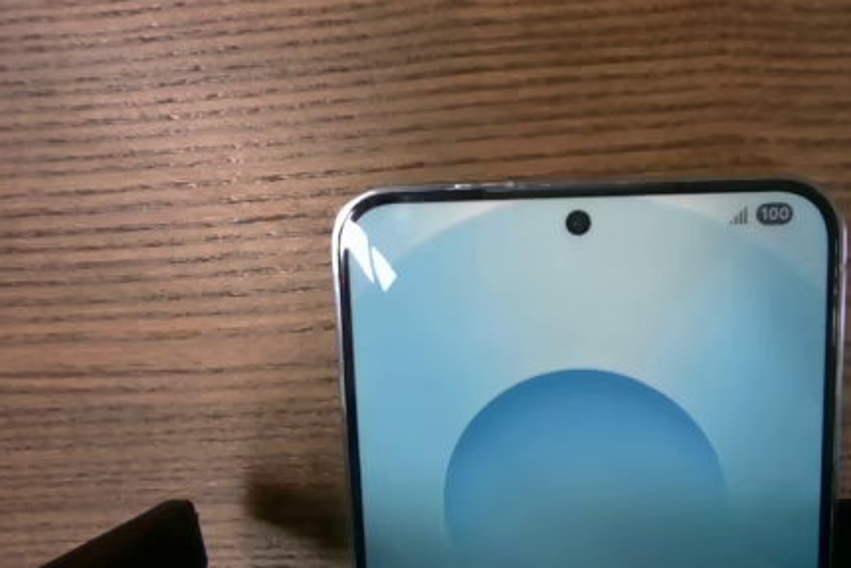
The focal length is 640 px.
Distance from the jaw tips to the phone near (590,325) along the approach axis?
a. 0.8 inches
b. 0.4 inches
b.
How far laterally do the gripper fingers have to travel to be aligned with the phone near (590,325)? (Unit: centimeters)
Right 1.1 centimeters
